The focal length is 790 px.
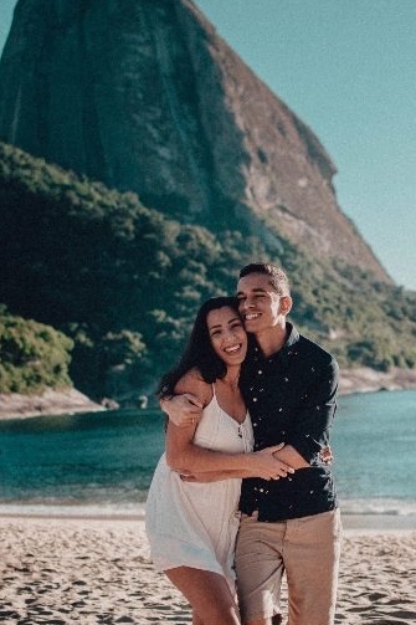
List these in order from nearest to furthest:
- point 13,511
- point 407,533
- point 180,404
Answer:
1. point 180,404
2. point 407,533
3. point 13,511

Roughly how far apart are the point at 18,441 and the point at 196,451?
1787 inches

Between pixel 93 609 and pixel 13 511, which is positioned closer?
pixel 93 609

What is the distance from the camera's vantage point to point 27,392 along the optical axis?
78.4m

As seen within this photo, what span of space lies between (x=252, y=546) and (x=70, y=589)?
464cm

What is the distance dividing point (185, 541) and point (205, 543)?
0.29ft

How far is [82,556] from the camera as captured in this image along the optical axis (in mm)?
10003

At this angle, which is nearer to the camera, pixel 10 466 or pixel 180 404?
pixel 180 404

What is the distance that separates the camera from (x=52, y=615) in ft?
20.0

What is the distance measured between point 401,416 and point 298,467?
195 feet

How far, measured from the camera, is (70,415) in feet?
260

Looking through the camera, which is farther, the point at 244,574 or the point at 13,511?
the point at 13,511

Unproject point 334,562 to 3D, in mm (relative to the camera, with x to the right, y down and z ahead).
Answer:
(547, 1079, 3359)

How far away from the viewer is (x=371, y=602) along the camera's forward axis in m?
6.44

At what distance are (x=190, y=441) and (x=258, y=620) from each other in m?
0.78

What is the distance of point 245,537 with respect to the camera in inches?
132

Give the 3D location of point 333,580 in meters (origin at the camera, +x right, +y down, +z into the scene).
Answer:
(0.54, 1.17, 3.38)

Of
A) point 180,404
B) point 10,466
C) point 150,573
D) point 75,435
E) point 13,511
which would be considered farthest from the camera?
point 75,435

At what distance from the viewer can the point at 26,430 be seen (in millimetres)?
56524

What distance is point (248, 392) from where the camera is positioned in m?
3.45

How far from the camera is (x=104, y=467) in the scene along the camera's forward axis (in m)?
30.2

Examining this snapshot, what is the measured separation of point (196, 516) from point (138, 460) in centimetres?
3019

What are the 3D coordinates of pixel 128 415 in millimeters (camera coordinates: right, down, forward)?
(-7441, 9678, 73792)
